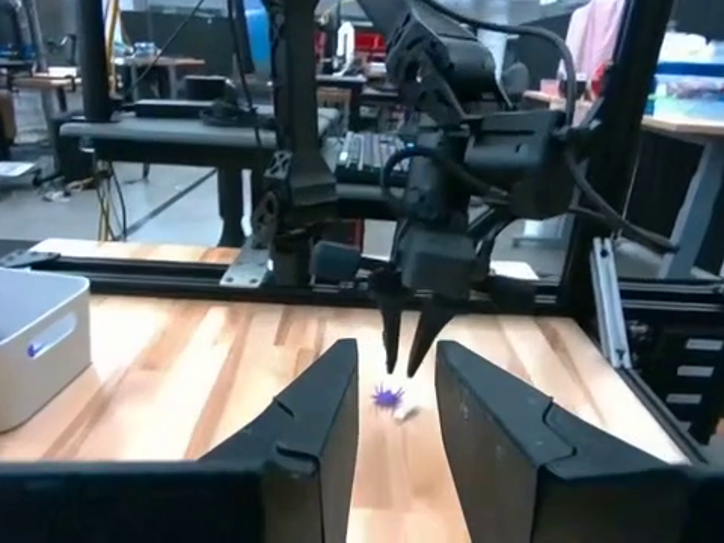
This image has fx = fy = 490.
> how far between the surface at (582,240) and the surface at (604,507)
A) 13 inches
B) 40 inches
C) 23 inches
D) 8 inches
C
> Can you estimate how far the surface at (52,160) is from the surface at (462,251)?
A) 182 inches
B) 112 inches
A
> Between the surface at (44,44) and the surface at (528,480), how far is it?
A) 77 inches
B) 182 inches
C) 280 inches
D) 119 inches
B
